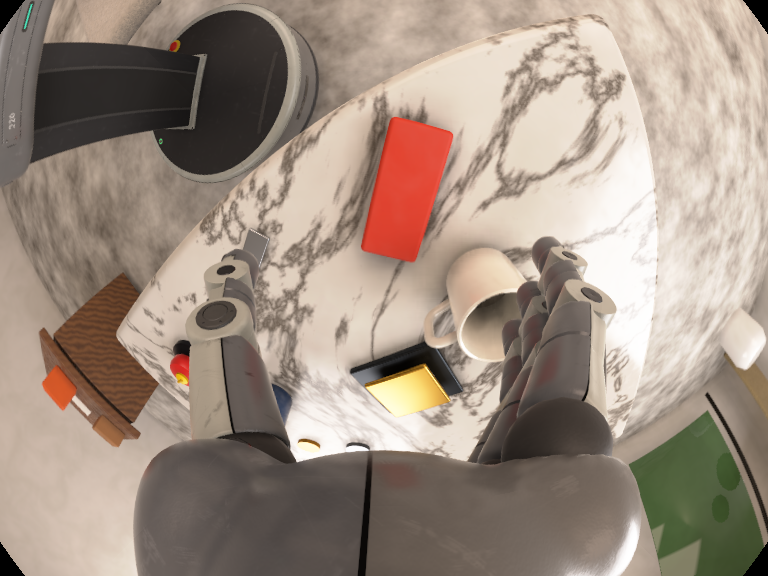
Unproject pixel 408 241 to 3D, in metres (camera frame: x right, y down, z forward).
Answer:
(0.025, -0.047, 0.276)

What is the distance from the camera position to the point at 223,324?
0.297 feet

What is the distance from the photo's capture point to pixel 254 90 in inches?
22.30

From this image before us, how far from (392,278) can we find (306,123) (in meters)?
0.73

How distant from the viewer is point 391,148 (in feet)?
0.75

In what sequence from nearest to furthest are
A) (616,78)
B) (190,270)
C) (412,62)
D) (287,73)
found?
(616,78), (190,270), (287,73), (412,62)

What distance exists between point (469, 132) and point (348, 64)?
80.4cm

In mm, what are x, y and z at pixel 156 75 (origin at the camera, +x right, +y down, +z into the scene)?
(-560, -523, 369)

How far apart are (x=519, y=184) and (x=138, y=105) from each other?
803mm

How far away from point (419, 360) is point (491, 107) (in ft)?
1.08

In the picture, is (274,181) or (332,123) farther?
(274,181)

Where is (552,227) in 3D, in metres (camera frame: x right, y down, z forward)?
(0.199, -0.071, 0.281)

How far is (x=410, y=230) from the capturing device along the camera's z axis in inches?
10.63

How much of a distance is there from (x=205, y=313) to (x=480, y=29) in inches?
43.90

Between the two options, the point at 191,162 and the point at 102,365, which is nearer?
the point at 191,162

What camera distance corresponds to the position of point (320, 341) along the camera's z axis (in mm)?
391

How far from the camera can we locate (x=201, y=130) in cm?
61.8

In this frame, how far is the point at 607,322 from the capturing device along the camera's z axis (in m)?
0.07

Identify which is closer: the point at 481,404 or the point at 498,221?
the point at 498,221

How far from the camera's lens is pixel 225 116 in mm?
601

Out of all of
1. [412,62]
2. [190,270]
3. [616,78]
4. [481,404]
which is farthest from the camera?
[412,62]

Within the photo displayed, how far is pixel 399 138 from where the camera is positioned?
0.733 feet

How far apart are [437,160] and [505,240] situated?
126mm
